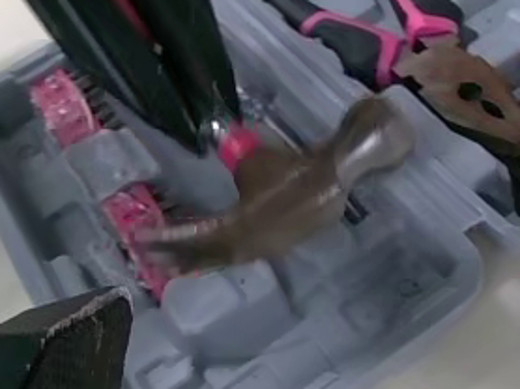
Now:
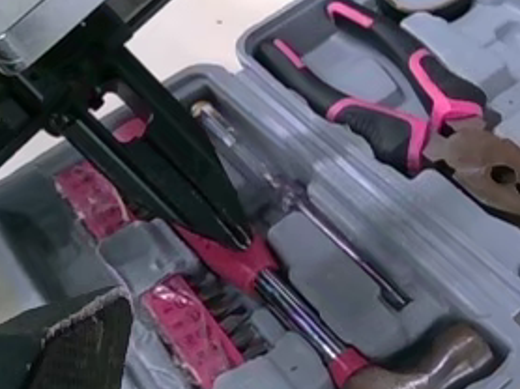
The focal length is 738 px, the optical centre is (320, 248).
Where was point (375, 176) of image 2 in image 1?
[342, 91]
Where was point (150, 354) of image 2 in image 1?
[107, 259]
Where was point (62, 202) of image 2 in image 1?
[35, 112]
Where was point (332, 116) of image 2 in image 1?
[305, 30]
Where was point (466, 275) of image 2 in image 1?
[422, 191]
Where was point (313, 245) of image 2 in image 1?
hidden
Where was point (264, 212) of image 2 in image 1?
hidden
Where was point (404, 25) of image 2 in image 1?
out of view
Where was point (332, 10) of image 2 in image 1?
out of view
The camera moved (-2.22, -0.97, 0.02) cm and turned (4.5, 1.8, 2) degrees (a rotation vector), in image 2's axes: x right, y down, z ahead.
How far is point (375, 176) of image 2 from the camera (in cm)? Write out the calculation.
In image 1: (342, 91)
Lens distortion: small
With the camera's turn undone = (342, 91) rotated by (-4.5, -1.8, -2) degrees = (314, 150)
Disparity in x = 314 - 375 = -61 px
Pixels from centre = 314 - 320 = -6 px
Depth = (focal length * move right - pixels from centre * move ahead) / disparity = (738 * (-2.22) - (-6) * 0.02) / (-61) = (-1638.36 - (-0.12)) / (-61) = -1638.24 / (-61) = 26.9 cm
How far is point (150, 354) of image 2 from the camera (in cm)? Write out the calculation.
In image 1: (107, 259)
Lens distortion: small
With the camera's turn undone = (107, 259) rotated by (-4.5, -1.8, -2) degrees = (82, 326)
Disparity in x = 82 - 150 = -68 px
Pixels from centre = 82 - 320 = -238 px
Depth = (focal length * move right - pixels from centre * move ahead) / disparity = (738 * (-2.22) - (-238) * 0.02) / (-68) = (-1638.36 - (-4.76)) / (-68) = -1633.6 / (-68) = 24.0 cm
